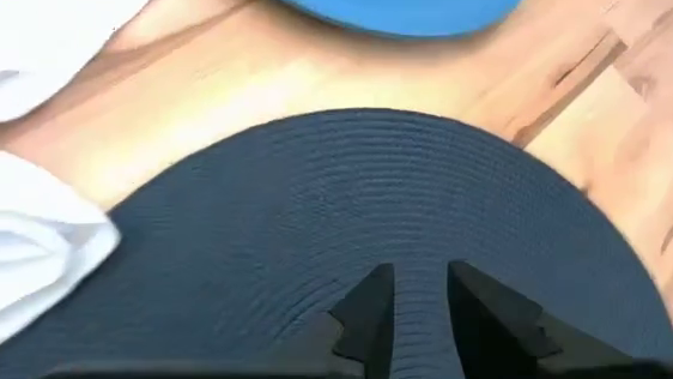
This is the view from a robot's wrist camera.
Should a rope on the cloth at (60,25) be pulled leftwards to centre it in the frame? no
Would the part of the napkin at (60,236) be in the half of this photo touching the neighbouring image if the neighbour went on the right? no
